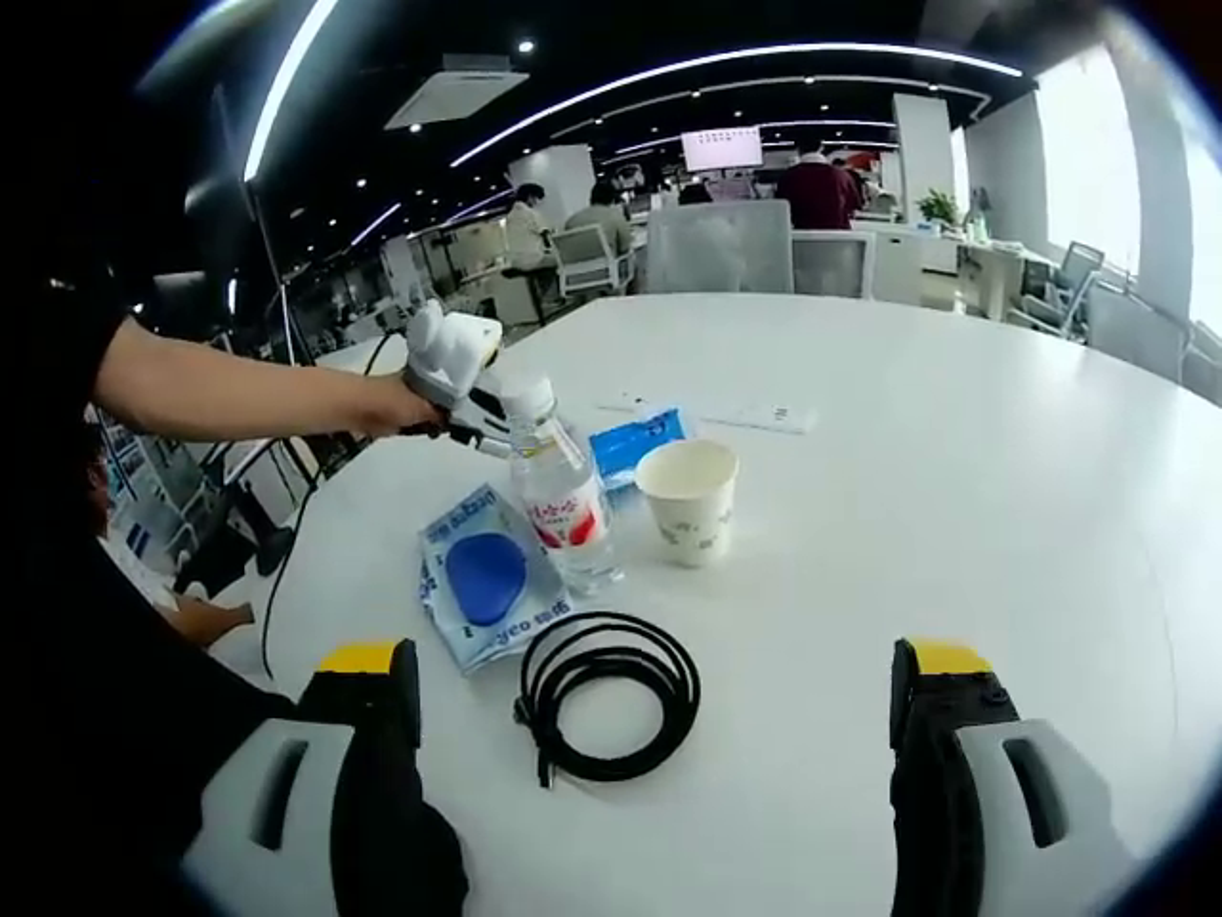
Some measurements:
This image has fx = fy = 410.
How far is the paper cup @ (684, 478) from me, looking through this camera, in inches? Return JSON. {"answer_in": 11.8}
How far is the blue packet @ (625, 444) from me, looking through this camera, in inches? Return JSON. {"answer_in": 16.7}
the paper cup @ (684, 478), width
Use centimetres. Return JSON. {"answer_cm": 6.0}
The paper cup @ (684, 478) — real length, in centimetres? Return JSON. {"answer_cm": 10.0}
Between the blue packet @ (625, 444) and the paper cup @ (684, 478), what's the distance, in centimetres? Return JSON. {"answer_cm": 13.8}
